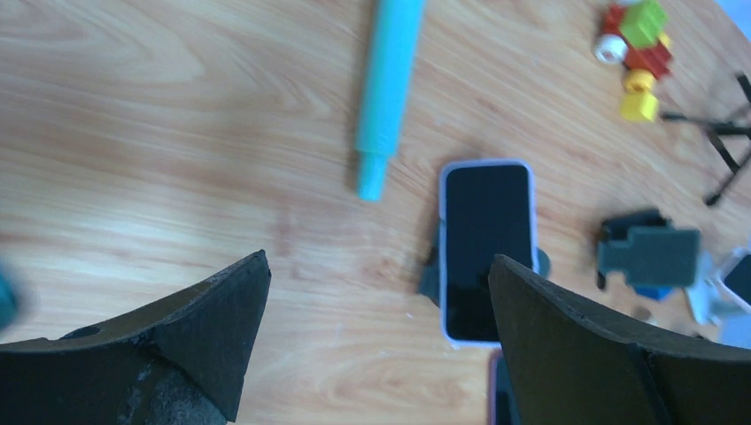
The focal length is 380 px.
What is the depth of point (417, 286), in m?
0.34
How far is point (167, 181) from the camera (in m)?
0.24
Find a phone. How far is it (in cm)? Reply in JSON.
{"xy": [486, 201], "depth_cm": 31.5}
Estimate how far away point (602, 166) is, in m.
0.44
